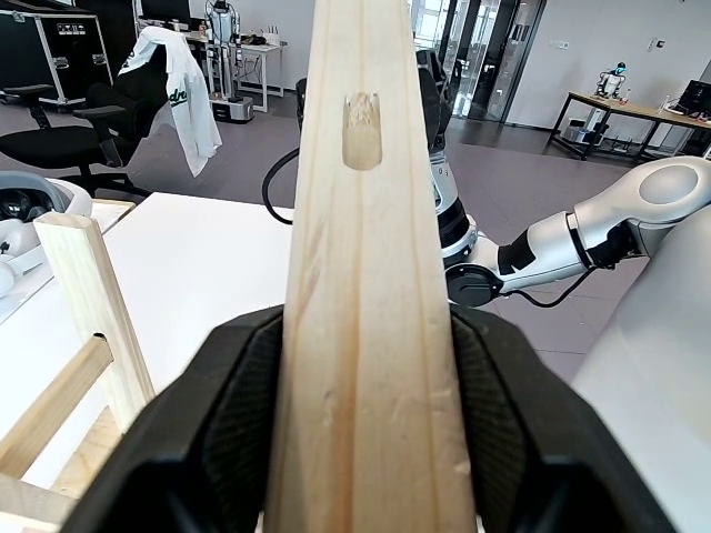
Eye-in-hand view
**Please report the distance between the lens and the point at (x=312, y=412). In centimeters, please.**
about 7.1 centimeters

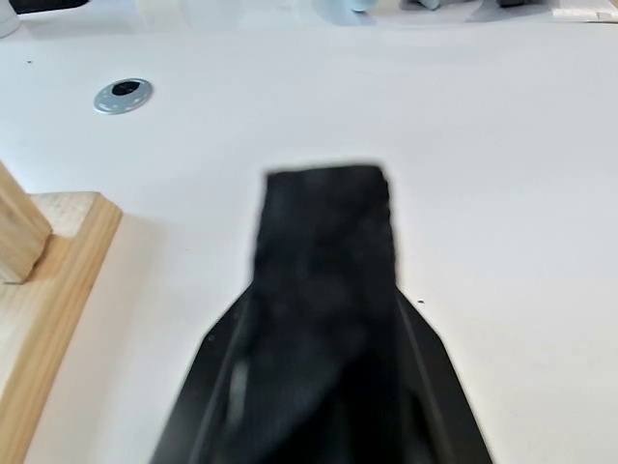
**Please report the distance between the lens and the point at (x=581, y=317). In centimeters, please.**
about 16.3 centimeters

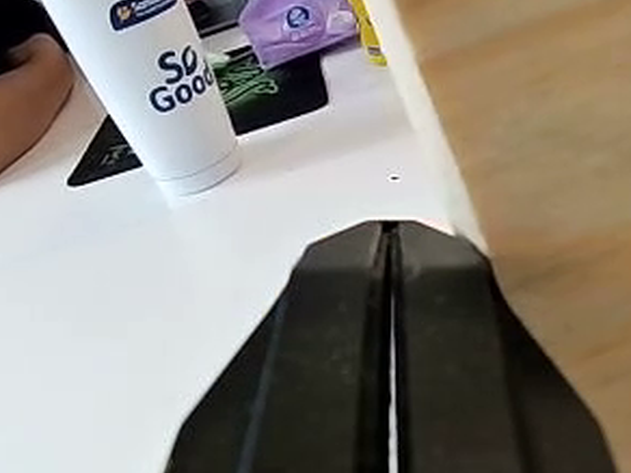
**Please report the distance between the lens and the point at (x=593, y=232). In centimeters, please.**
about 8.0 centimeters

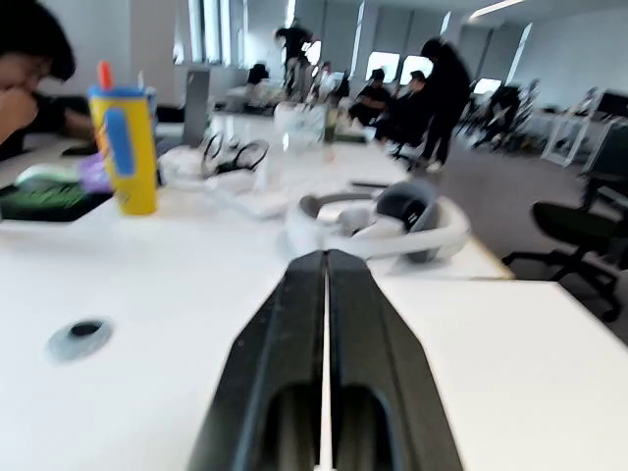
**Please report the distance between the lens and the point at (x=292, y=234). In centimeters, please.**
about 46.8 centimeters

